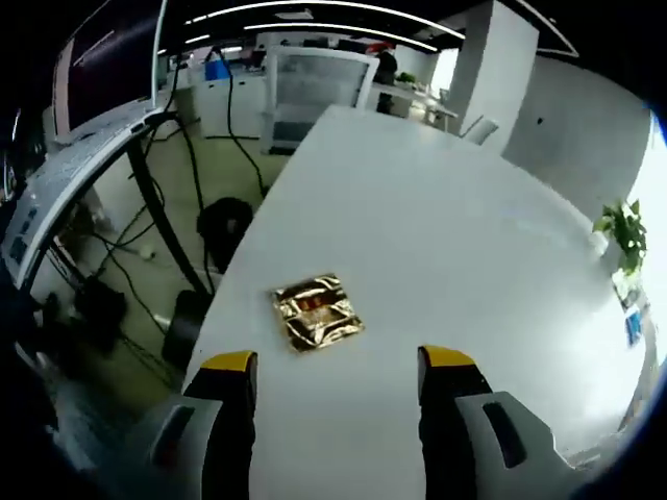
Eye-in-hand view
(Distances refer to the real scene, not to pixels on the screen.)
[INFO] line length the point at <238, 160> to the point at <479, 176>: 194.3 centimetres
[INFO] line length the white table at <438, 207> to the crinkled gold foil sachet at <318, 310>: 25.4 centimetres
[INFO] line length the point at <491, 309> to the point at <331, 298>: 18.3 centimetres
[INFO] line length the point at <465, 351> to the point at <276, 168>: 186.0 centimetres
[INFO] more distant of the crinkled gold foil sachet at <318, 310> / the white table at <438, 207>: the white table
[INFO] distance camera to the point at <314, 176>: 32.5 centimetres
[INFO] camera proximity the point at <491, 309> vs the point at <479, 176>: the point at <491, 309>
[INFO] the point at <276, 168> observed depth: 172.9 centimetres
